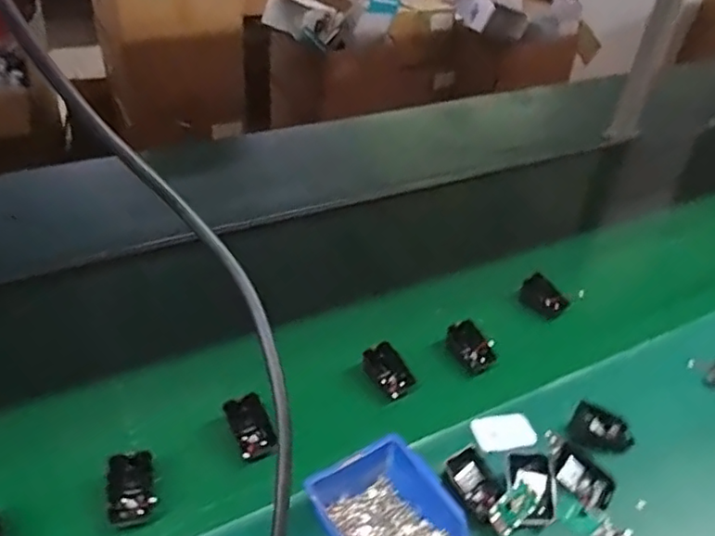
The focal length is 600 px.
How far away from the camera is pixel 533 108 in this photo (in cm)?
156.3

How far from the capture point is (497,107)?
60.14 inches

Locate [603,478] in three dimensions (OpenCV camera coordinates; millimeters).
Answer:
(260, 224, 640)

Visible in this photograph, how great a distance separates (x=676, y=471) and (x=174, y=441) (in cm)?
56.8

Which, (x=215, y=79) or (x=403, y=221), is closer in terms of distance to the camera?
(x=403, y=221)

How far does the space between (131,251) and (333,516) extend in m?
0.56

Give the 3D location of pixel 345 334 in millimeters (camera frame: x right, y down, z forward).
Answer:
(-17, 91, 816)

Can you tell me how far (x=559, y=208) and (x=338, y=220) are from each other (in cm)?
73.3

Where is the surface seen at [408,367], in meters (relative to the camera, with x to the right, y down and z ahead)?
(0.064, 0.125, 0.748)

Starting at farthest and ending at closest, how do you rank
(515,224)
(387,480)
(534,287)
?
(515,224) > (534,287) > (387,480)

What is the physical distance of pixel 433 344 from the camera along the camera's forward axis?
2.677ft

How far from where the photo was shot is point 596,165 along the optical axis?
1.52m

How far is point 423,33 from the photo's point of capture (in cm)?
227.1

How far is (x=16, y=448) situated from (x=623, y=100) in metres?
1.40

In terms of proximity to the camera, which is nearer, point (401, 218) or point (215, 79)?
point (401, 218)

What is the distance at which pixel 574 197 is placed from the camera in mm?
1583

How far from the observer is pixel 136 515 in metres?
0.58

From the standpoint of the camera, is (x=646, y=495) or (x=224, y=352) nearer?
(x=646, y=495)

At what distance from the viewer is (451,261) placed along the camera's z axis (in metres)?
1.24

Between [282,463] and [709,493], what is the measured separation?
1.984ft

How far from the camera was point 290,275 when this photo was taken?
1.06 m

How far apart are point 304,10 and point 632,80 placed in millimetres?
1173

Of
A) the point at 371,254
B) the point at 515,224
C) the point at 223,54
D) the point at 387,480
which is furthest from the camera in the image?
the point at 223,54
